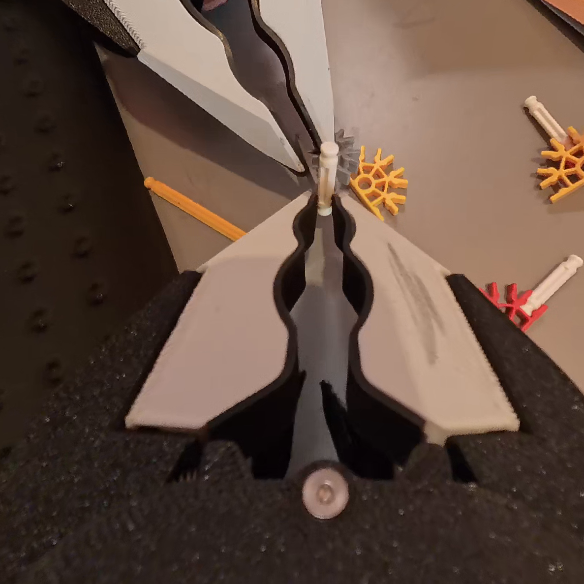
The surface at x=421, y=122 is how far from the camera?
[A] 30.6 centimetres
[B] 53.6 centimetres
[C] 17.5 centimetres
C
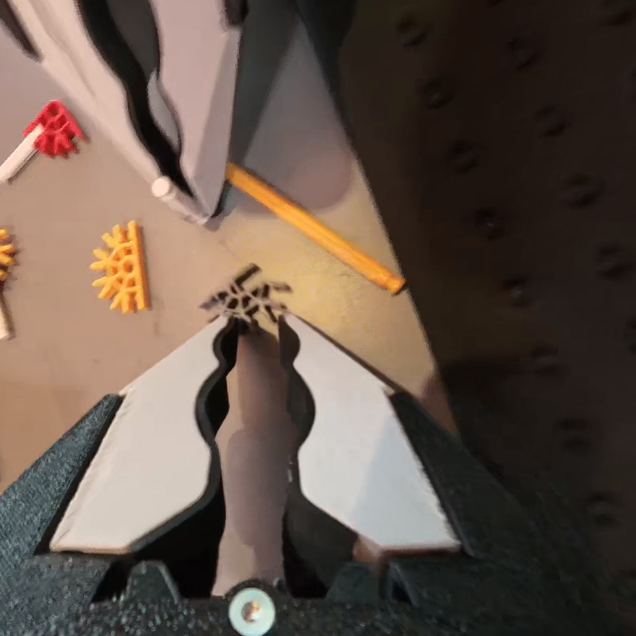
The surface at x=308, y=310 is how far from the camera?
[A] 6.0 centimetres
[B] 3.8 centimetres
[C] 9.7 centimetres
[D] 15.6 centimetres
D
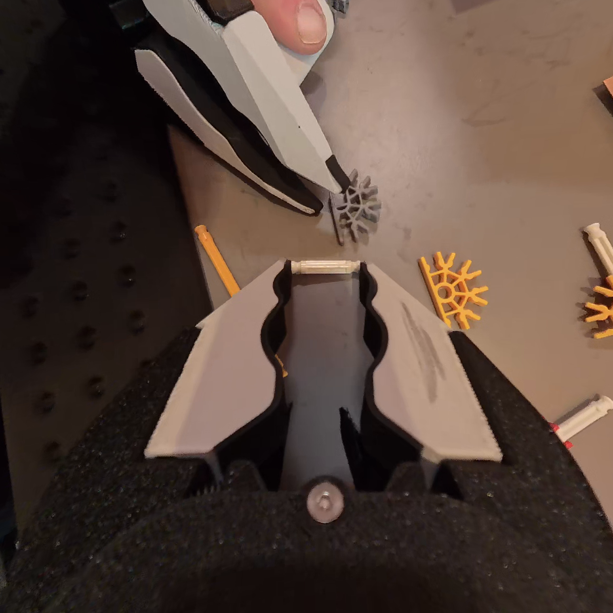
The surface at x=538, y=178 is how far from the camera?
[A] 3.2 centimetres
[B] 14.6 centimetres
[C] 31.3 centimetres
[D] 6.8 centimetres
B
